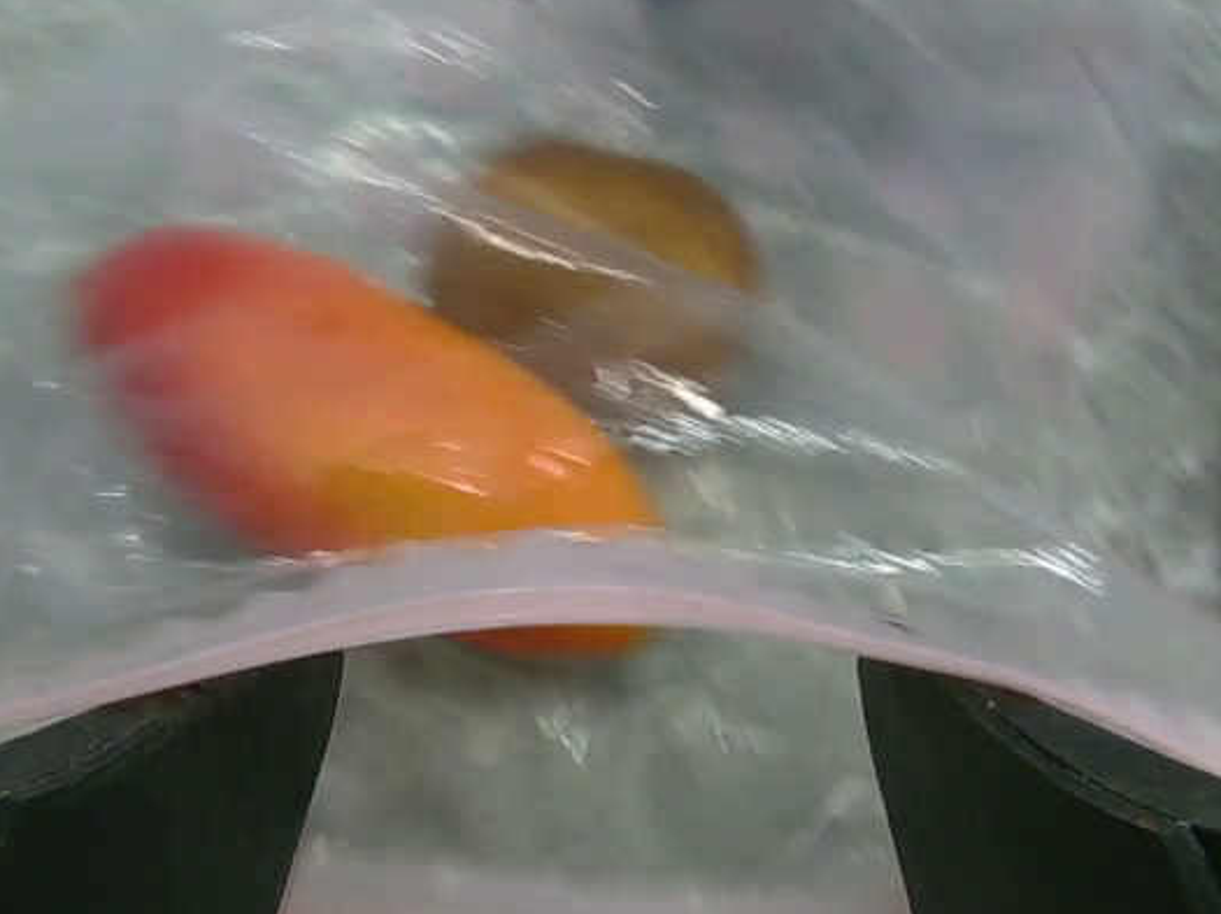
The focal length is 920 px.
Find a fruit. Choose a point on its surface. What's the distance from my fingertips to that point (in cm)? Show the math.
Where the fingertips would meet: pixel (594, 639), depth ≈ 14.9 cm
Fruit: pixel (312, 403), depth ≈ 16.4 cm
Forward = object depth - fingertip depth = 16.4 - 14.9 = 1.5 cm
Right of the fingertips ≈ -5.1 cm
Down from the fingertips ≈ -4.0 cm
Distance = √(forward² + right² + down²) = √(1.5² + (-5.1)² + (-4.0)²) = 6.7 cm
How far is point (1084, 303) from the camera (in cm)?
23.4
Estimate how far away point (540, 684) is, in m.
0.184
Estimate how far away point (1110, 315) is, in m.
0.234
